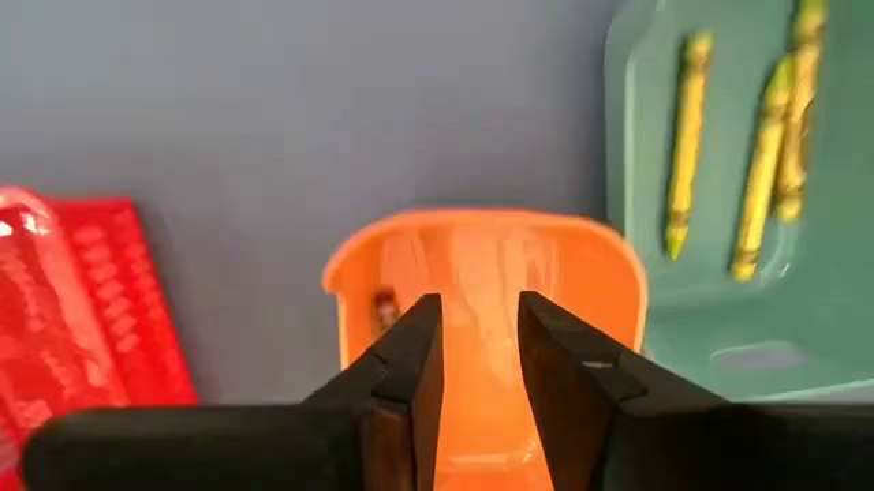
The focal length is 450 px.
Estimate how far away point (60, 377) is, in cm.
20.5
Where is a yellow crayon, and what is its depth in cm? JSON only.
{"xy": [697, 59], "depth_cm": 16.3}
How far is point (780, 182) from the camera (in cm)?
18.2
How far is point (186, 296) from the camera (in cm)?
19.7
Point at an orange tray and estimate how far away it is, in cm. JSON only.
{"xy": [471, 254], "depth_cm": 19.3}
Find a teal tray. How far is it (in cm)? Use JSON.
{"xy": [766, 338], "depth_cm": 17.7}
